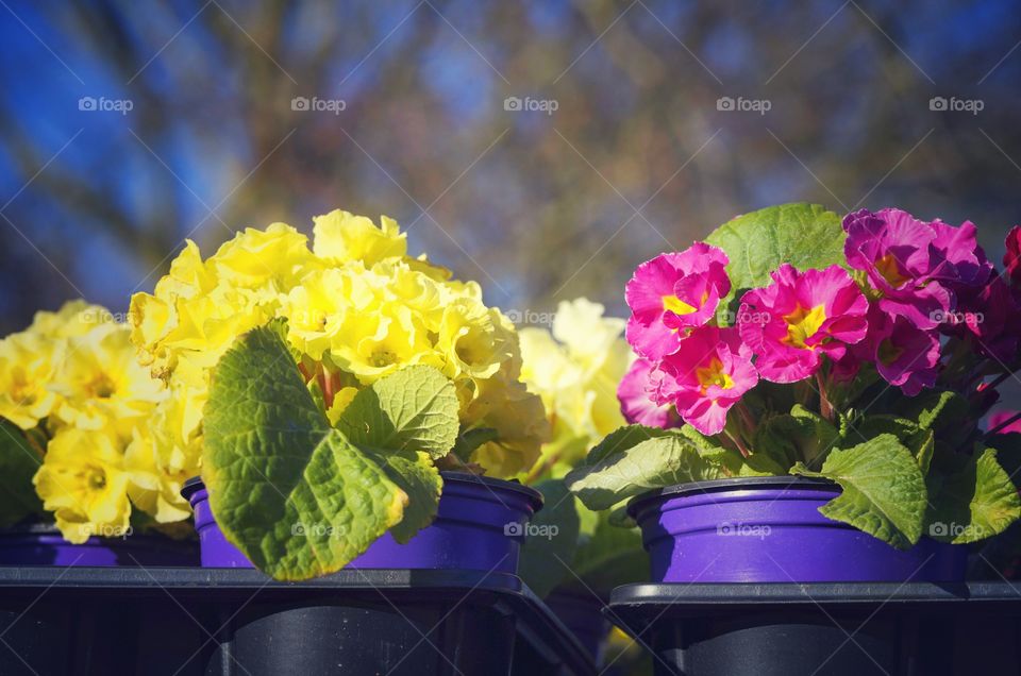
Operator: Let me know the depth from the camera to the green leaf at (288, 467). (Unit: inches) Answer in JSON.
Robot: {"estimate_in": 17.6}
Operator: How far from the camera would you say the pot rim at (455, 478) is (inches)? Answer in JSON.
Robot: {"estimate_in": 18.9}
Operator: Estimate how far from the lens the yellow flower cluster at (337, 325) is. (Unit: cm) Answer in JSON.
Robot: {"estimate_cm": 49.4}
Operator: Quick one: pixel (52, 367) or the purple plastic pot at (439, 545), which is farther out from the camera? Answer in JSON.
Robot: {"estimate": "pixel (52, 367)"}
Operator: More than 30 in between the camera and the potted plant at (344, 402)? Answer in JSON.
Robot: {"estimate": false}
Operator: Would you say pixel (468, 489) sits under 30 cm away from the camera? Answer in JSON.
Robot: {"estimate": false}
